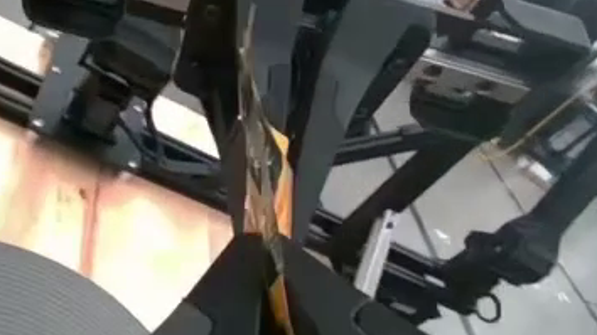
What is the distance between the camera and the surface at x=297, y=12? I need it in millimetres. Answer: 157
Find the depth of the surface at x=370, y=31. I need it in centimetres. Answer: 16.5
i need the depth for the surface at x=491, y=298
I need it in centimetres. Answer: 88.1
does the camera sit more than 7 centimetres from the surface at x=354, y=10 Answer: Yes.
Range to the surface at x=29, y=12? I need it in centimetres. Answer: 17.6
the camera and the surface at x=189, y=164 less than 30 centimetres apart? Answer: No.
